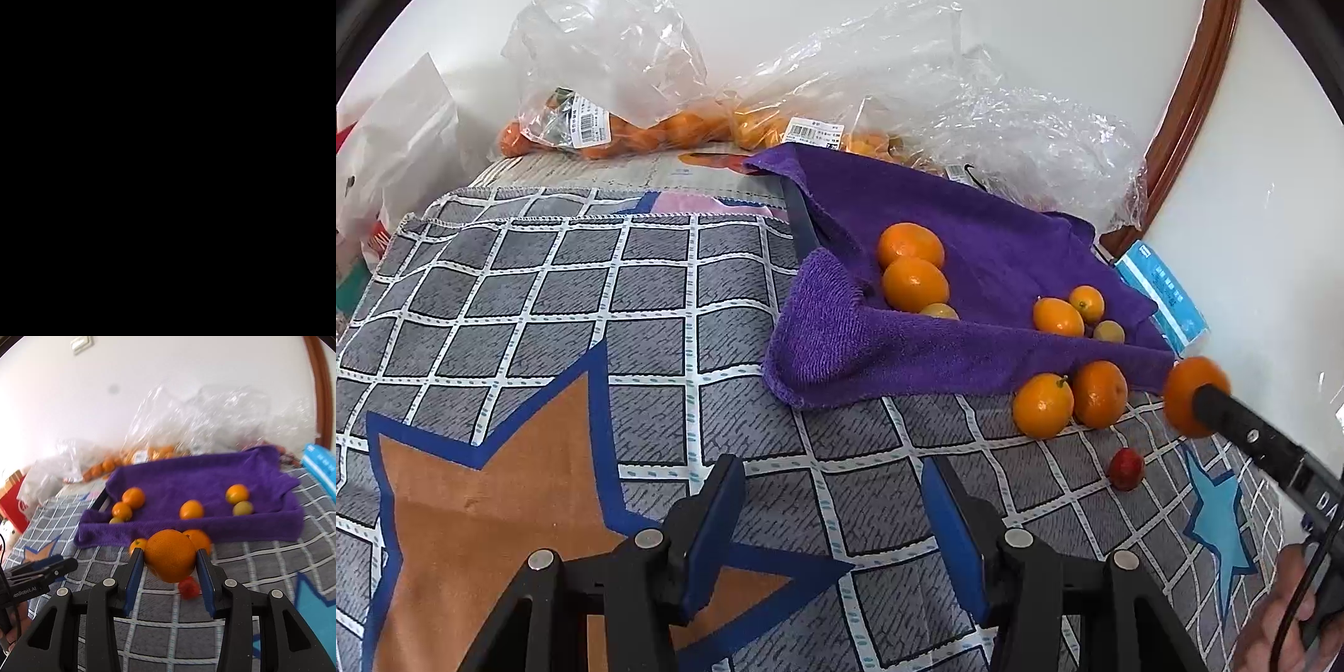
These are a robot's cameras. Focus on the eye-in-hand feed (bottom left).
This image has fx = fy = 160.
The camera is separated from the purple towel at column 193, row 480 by 0.32 metres.
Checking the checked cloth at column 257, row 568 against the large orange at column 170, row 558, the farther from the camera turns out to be the checked cloth.
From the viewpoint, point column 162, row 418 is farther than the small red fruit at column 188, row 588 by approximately 0.26 metres.
